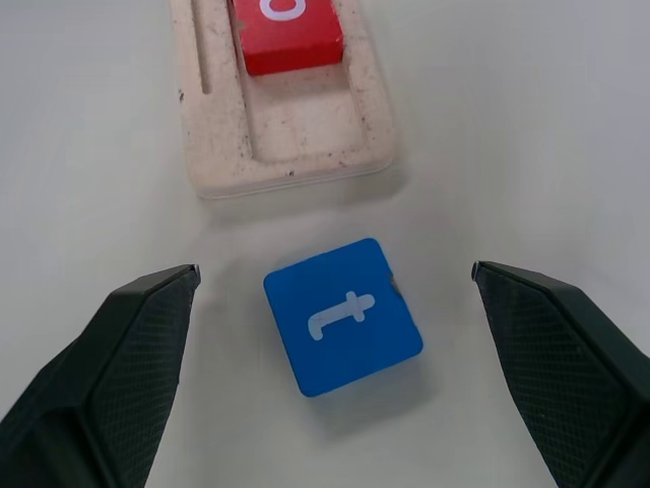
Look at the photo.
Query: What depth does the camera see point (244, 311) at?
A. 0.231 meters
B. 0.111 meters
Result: B
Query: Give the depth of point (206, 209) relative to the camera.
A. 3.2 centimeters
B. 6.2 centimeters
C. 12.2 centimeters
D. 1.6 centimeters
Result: C
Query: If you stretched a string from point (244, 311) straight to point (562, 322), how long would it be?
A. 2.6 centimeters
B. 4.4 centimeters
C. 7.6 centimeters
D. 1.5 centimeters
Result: C
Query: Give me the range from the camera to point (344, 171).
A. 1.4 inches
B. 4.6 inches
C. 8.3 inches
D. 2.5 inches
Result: B
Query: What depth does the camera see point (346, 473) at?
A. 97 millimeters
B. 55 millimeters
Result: A
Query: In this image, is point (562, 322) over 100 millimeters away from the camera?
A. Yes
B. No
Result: B
